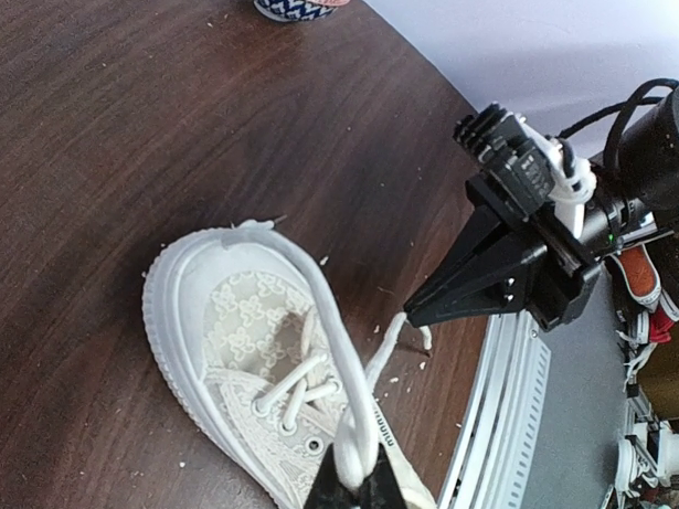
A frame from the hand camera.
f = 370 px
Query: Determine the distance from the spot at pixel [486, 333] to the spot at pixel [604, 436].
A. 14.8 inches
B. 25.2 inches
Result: A. 14.8 inches
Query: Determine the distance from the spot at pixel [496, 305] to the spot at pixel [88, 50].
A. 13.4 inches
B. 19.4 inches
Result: A. 13.4 inches
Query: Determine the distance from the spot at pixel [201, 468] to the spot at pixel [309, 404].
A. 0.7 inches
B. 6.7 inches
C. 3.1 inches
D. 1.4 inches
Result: C. 3.1 inches
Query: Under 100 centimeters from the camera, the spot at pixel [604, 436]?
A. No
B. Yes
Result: B. Yes
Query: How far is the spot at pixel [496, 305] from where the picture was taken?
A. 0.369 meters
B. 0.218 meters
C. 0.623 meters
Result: B. 0.218 meters
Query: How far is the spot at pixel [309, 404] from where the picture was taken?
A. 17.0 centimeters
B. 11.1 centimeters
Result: A. 17.0 centimeters
